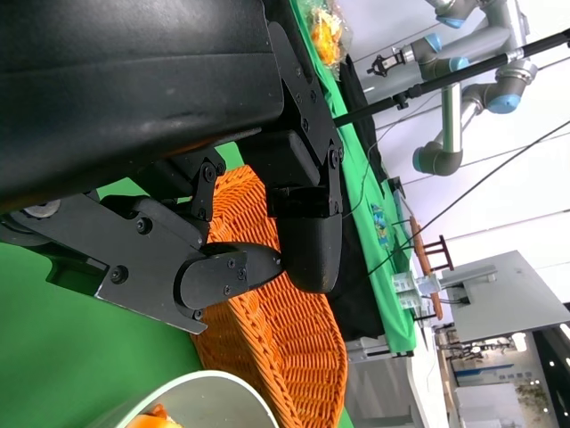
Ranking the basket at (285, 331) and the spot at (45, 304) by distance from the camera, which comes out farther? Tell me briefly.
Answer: That would be the basket at (285, 331).
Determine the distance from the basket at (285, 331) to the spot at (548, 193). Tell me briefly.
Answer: I'd say 192.9 centimeters.
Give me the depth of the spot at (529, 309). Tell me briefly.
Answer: 122.1 centimeters from the camera.
